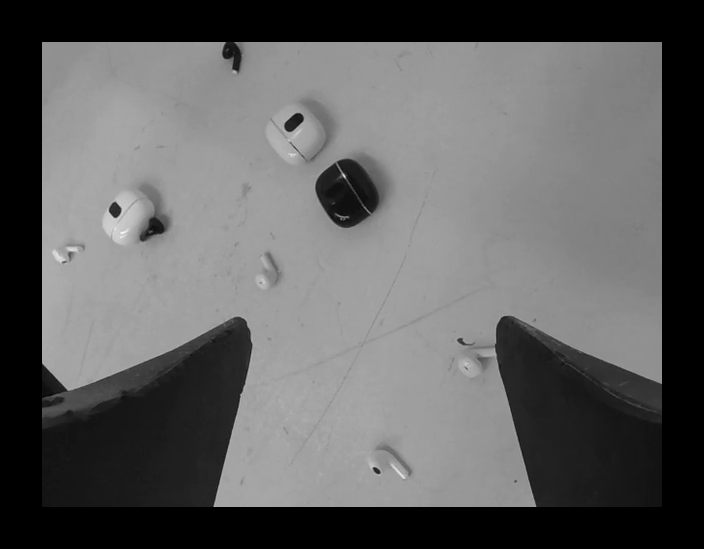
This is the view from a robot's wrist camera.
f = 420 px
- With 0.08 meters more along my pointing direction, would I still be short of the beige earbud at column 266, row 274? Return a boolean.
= True
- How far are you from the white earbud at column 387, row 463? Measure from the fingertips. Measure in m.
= 0.198
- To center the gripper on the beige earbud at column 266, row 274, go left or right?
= left
